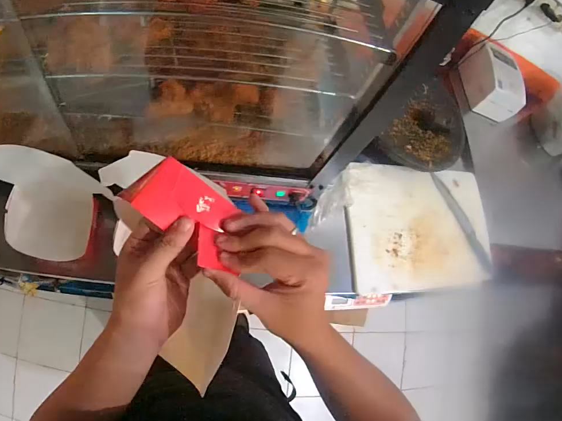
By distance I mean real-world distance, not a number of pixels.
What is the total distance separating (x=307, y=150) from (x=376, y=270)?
12.04 inches

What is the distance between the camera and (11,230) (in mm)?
512

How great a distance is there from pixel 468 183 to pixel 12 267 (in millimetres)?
1312

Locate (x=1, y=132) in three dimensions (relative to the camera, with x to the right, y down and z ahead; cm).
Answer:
(-51.7, -15.0, 49.9)

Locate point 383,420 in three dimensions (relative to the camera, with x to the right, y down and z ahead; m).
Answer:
(0.130, 0.240, 0.346)

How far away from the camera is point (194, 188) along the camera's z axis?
323 millimetres

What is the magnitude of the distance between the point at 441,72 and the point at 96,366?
1.108 m

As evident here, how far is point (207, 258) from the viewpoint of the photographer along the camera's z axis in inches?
12.01

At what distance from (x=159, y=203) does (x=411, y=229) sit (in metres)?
0.643

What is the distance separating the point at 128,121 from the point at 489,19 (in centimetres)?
114.0

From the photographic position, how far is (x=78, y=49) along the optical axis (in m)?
0.382

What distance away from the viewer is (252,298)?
0.981 ft

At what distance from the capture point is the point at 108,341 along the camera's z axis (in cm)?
29.1

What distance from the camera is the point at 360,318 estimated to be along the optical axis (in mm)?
1296

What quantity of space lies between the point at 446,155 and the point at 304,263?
697 mm

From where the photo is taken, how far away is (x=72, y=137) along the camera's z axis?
1.736ft

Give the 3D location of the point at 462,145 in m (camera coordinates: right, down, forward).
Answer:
(0.524, -0.178, 0.900)

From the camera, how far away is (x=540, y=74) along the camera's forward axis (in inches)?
38.19
